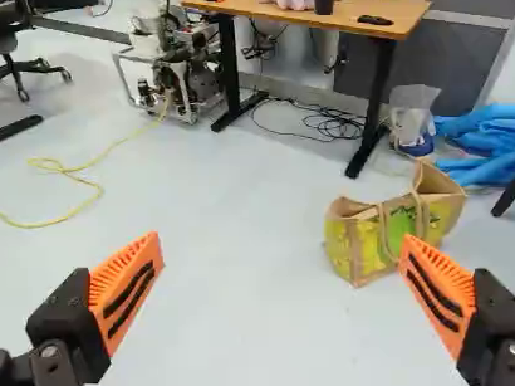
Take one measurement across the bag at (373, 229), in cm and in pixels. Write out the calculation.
Physical size ≈ 51.6 cm
Opposite edges: (326, 252), (461, 188)
Size in pixels = √((461 − 326)² + (252 − 188)²) = 149 px
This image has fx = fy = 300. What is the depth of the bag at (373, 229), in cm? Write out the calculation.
Depth = focal length × physical size ÷ size in pixels = 300 × 51.6 ÷ 149 = 103.9 cm
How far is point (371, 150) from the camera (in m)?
1.675
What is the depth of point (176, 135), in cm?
184.5
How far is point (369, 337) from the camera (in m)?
0.962
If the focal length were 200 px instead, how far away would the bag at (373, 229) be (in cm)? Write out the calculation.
Depth = focal length × physical size ÷ size in pixels = 200 × 51.6 ÷ 149 = 69.3 cm
